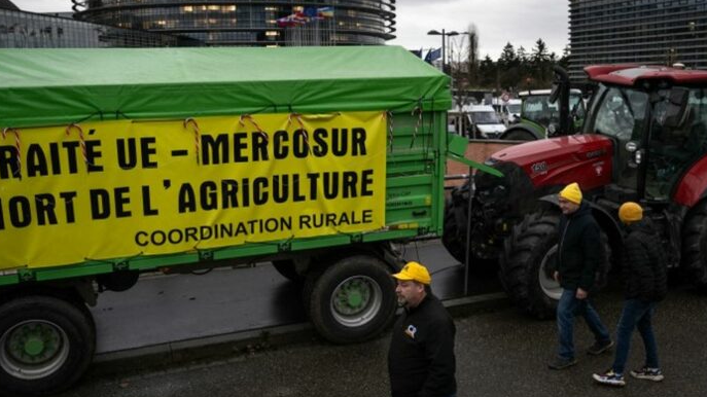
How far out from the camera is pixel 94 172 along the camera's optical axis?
631 cm

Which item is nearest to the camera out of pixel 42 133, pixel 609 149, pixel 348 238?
pixel 42 133

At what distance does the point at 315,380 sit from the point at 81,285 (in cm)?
242

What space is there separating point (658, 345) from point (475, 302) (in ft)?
7.18

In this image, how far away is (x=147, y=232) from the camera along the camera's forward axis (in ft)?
21.5

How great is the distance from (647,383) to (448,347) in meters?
3.07

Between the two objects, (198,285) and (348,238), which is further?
(198,285)

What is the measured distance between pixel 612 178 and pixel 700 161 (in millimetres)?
1137

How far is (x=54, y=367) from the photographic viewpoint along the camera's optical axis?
640 cm

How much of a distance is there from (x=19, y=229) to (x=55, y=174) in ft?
1.89

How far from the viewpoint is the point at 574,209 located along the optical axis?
6242mm

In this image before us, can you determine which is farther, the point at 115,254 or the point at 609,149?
the point at 609,149

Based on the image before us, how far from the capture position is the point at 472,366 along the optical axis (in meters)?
6.65

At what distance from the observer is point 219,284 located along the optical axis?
9.43 meters

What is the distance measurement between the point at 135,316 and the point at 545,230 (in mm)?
4960

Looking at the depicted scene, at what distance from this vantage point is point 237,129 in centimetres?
666

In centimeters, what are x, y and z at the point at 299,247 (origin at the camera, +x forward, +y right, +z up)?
(708, -55, -51)

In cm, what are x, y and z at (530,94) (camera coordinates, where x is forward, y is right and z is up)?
(2348, 626, 369)

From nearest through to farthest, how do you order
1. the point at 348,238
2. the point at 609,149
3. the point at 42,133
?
the point at 42,133 < the point at 348,238 < the point at 609,149

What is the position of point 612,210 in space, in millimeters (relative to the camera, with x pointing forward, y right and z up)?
(8153, 3232, -145)

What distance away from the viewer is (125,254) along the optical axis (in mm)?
6535

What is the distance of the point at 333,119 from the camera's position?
6970mm

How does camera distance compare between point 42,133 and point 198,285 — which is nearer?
point 42,133
